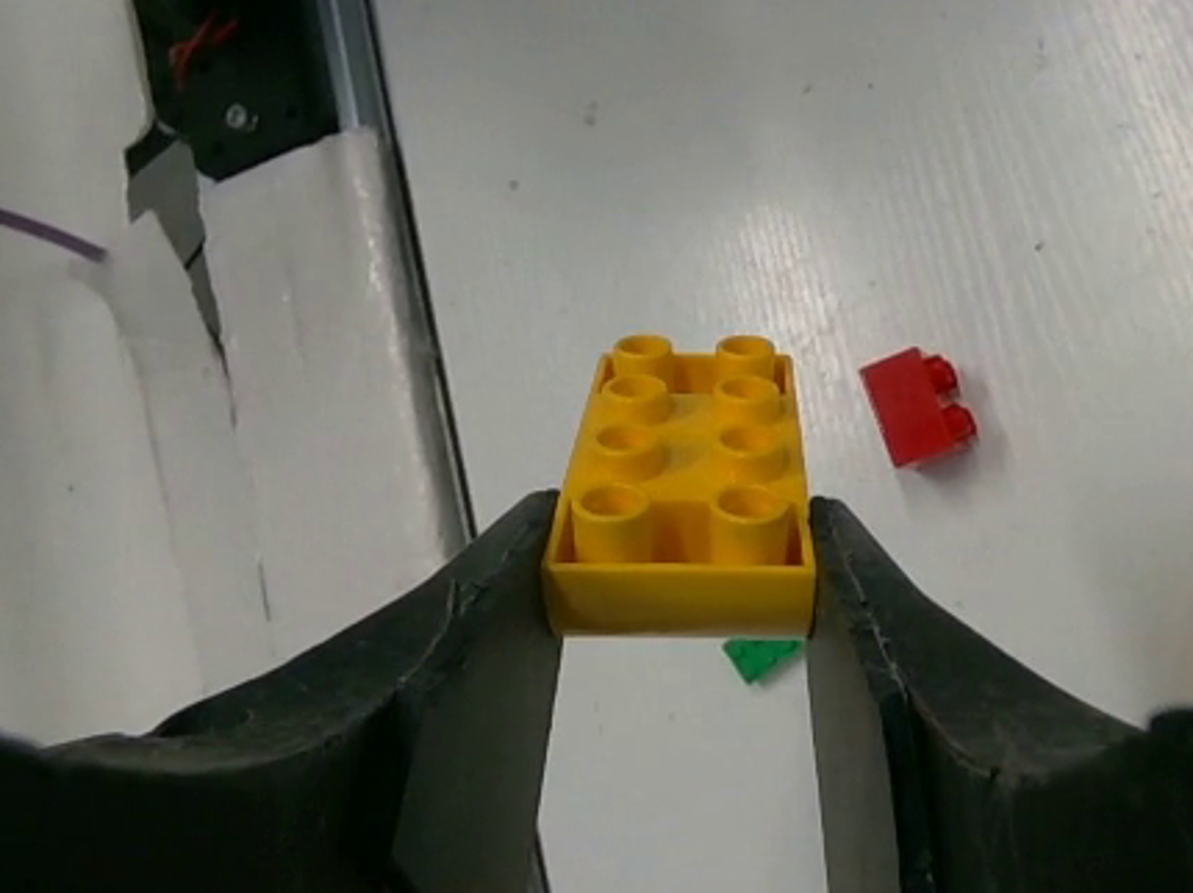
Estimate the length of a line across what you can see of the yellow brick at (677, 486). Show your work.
Physical size ≈ 3.1 cm
Opposite edges: (564, 486), (805, 486)
Size in pixels = 805 - 564 = 241 px
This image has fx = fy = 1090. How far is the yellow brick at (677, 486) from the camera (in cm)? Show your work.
Distance = focal length · physical size / size in pixels = 1090 · 3.1 / 241 = 14.0 cm
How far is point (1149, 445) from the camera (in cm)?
32.3
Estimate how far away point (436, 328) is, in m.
0.42
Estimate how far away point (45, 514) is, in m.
0.50
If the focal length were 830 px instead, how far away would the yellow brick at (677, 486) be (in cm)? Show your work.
Distance = focal length · physical size / size in pixels = 830 · 3.1 / 241 = 10.7 cm
